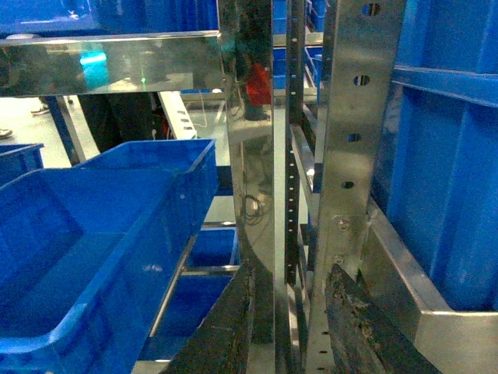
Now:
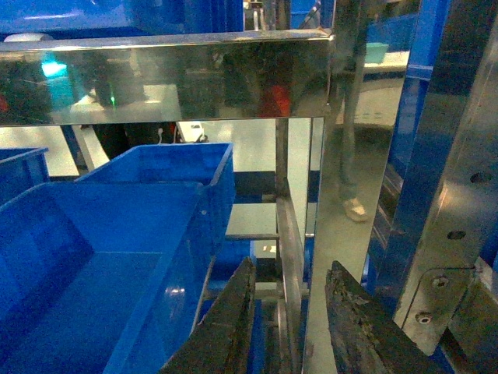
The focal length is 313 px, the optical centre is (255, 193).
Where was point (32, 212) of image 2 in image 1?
[27, 194]
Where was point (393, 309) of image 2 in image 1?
[314, 253]
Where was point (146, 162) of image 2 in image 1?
[134, 157]
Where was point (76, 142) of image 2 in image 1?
[71, 141]
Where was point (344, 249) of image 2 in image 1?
[252, 189]
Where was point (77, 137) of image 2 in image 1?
[71, 135]
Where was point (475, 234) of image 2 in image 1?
[361, 184]
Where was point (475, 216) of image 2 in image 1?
[358, 169]
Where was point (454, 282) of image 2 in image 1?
[355, 226]
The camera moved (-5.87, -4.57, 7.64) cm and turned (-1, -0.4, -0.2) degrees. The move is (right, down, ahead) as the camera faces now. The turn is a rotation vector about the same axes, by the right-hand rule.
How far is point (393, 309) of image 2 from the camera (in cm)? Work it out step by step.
Match in image 1: (314, 253)
Lens distortion: small
With the camera's turn undone = (314, 253) rotated by (1, 0.4, 0.2) degrees = (316, 248)
Disparity in x = 316 - 393 = -77 px
Pixels from centre = 316 - 255 = 61 px
Depth = (focal length × move right - pixels from centre × move ahead) / disparity = (313 × (-5.87) - 61 × 7.64) / (-77) = (-1837.31 - 466.04) / (-77) = -2303.35 / (-77) = 29.9 cm
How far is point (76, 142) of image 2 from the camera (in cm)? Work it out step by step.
Match in image 1: (71, 141)
Lens distortion: small
With the camera's turn undone = (71, 141) rotated by (1, 0.4, 0.2) degrees = (74, 135)
Disparity in y = 135 - 142 = -7 px, too small to triangulate
Depth ≈ 95.1 cm
